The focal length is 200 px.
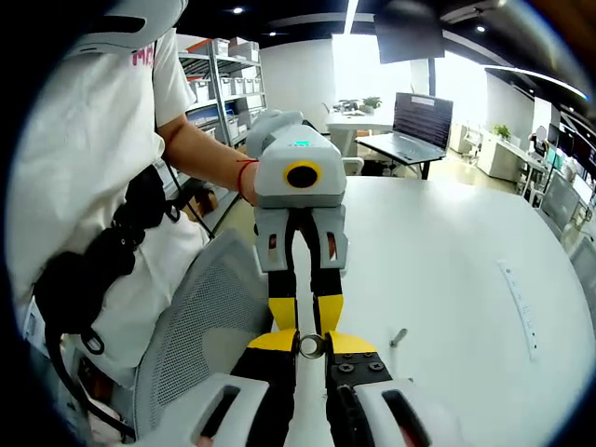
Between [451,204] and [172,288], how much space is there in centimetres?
77.4

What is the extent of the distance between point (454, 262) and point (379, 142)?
602mm

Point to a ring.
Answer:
(311, 345)

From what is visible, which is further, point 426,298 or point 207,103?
point 207,103

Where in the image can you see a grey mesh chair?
[196,317]

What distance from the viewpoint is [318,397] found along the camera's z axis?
0.226 metres

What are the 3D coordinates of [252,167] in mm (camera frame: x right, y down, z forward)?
(-67, -87, 228)

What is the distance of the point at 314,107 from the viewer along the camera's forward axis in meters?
3.262

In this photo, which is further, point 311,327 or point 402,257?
point 402,257

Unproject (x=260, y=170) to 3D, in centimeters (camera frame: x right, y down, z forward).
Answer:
(-3.5, -5.0, 14.0)

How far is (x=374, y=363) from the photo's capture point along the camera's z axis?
6.9cm

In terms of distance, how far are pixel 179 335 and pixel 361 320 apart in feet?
0.981

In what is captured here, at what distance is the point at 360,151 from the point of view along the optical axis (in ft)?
9.694

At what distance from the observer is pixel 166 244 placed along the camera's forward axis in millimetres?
208

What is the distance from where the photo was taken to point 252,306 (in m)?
0.346

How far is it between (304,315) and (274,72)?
4183 mm

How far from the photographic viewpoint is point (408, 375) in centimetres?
22.7

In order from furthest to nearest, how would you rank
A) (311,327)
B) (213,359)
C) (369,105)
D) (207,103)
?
(369,105) > (207,103) > (311,327) > (213,359)

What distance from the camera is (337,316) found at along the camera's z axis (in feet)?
0.464
